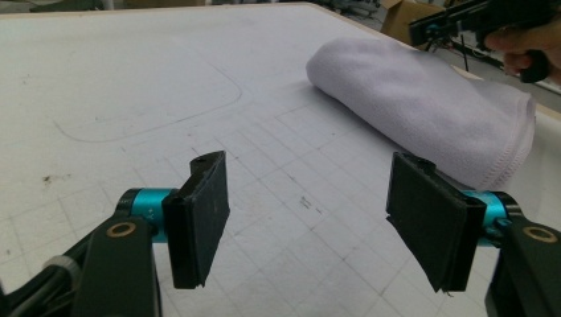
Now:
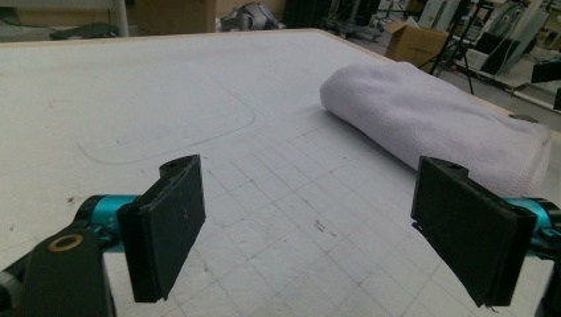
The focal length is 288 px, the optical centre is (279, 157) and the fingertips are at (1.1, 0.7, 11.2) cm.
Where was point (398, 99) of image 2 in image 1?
[385, 75]
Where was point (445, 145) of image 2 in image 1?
[431, 122]
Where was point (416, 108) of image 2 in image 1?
[405, 84]
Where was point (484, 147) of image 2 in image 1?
[470, 122]
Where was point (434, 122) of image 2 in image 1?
[421, 97]
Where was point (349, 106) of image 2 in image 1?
[335, 83]
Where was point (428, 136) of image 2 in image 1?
[414, 113]
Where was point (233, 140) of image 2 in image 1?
[218, 117]
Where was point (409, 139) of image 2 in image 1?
[395, 117]
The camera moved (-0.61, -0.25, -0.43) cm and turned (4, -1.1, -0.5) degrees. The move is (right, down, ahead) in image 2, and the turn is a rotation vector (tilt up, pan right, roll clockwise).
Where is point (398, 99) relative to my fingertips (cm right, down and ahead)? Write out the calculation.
Same point in image 1: (385, 75)
Lens distortion: small
Without the rotation = (385, 75) rotated by (-4, 1.1, 0.5) degrees = (390, 97)
Parallax in x = 390 - 398 = -8 px, too small to triangulate
Depth ~ 26.2 cm
Right of the camera = (x - centre x) * depth / focal length = (398 - 279) * 26.2 / 288 = 10.8 cm
Down from the camera = (y - centre y) * depth / focal length = (99 - 157) * 26.2 / 288 = -5.3 cm
From the fingertips = (right, down, depth) - fingertips = (10.8, -5.3, 26.2) - (1.1, 0.7, 11.2) = (9.7, -6.0, 15.0) cm
Would the fingertips close on that exact spot? no
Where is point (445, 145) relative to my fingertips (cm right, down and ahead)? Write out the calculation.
Same point in image 1: (431, 122)
Lens distortion: small
Without the rotation = (431, 122) rotated by (-4, 1.1, 0.5) degrees = (437, 143)
Parallax in x = 437 - 445 = -8 px, too small to triangulate
Depth ~ 22.4 cm
Right of the camera = (x - centre x) * depth / focal length = (445 - 279) * 22.4 / 288 = 12.9 cm
Down from the camera = (y - centre y) * depth / focal length = (145 - 157) * 22.4 / 288 = -0.9 cm
From the fingertips = (right, down, depth) - fingertips = (12.9, -0.9, 22.4) - (1.1, 0.7, 11.2) = (11.8, -1.6, 11.2) cm
Would the fingertips close on that exact spot? no
